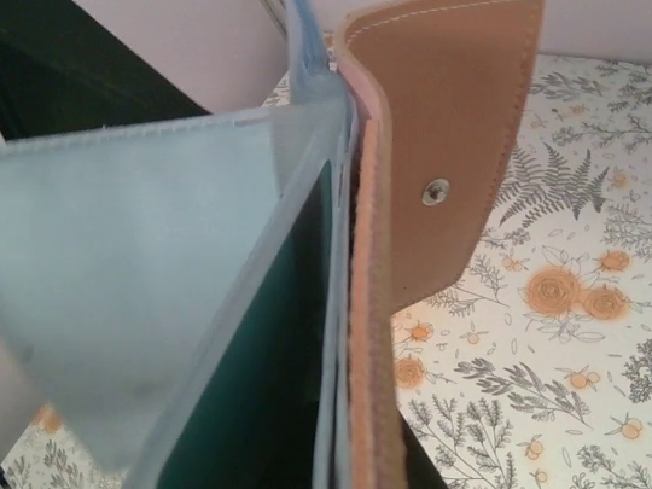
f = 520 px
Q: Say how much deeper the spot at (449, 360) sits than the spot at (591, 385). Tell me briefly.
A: 5.8 centimetres behind.
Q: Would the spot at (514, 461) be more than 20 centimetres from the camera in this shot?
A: Yes.
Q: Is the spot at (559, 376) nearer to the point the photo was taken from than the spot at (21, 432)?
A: Yes.
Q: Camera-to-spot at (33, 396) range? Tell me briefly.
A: Looks like 66.8 centimetres.
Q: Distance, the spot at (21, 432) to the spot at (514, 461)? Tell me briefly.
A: That's roughly 61.1 centimetres.
